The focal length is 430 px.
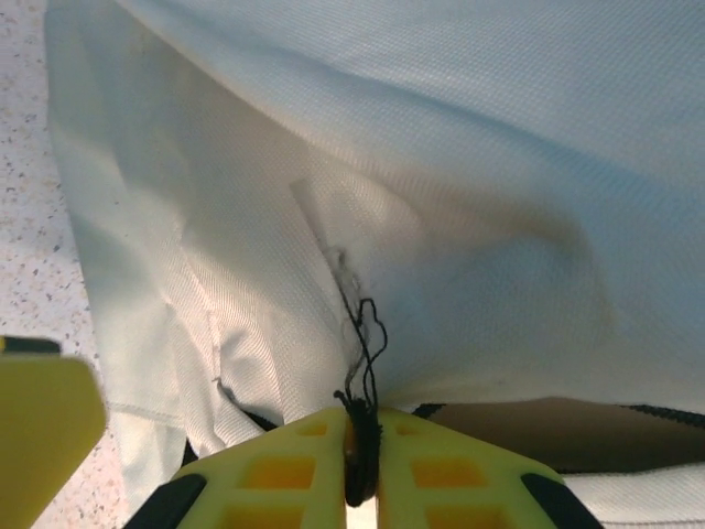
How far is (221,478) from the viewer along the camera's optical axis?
0.208ft

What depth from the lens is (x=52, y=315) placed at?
0.23 meters

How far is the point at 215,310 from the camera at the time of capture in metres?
0.14

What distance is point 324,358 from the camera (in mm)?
124

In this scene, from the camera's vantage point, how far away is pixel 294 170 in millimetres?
130

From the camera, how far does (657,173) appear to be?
0.10 m

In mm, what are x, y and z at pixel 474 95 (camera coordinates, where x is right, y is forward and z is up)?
(31, 110, 44)

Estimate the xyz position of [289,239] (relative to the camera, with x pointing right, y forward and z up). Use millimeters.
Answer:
(-19, 128, 9)

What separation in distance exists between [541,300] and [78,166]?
0.19m

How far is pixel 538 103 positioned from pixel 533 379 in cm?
6.9

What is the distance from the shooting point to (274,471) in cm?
7.2

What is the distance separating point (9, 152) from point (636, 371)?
29.7 cm

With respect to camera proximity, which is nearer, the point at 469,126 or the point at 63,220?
the point at 469,126

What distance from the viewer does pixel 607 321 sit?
0.10m

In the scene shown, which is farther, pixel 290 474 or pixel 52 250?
pixel 52 250

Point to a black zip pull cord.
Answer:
(364,332)

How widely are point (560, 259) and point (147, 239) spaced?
144mm

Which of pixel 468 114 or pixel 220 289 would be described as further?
pixel 220 289
